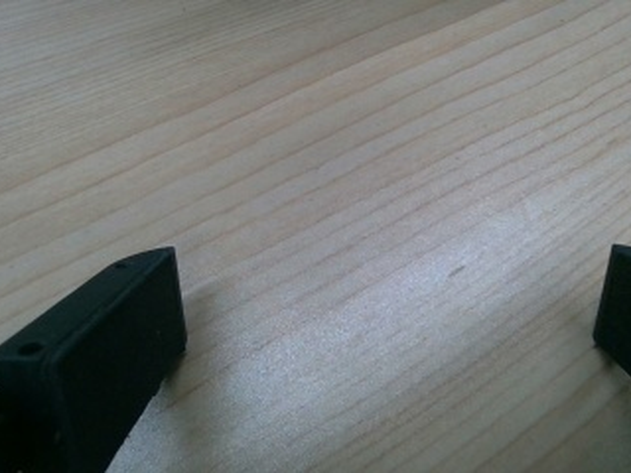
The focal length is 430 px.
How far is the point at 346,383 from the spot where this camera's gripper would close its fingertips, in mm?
33

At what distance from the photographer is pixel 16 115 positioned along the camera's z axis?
16.4 centimetres

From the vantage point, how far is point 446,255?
0.13 meters

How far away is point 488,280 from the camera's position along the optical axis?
0.12 meters

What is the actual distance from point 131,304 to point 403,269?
0.08m

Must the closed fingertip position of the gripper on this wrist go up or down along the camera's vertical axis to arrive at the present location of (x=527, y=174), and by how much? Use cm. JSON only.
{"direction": "up", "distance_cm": 2.9}

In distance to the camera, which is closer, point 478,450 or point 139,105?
point 478,450

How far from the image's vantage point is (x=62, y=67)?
17.4cm

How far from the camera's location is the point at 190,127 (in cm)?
15.7

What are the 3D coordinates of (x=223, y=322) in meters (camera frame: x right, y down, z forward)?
(-0.026, 0.025, 0.124)

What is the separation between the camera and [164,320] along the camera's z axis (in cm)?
8.6

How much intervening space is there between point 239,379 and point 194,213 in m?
0.06

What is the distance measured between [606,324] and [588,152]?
83mm

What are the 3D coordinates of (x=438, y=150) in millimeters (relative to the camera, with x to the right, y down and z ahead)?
(43, -30, 147)

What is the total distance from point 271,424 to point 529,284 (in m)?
0.08

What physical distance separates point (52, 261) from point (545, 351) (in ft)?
0.49

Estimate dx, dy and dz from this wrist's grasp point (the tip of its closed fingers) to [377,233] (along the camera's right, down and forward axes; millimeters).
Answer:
(3, -9, 22)

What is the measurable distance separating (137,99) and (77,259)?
0.214 feet

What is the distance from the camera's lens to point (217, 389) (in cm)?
11.6

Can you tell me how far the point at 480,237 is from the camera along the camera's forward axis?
13.2cm

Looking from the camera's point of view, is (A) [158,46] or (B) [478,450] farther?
(A) [158,46]

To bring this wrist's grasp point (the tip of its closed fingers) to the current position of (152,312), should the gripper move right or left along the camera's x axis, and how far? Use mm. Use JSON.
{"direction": "left", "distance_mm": 47}

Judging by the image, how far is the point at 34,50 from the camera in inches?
7.07

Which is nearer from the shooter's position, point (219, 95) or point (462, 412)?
point (462, 412)

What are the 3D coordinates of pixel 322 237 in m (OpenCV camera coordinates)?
(0.002, 0.000, 0.135)
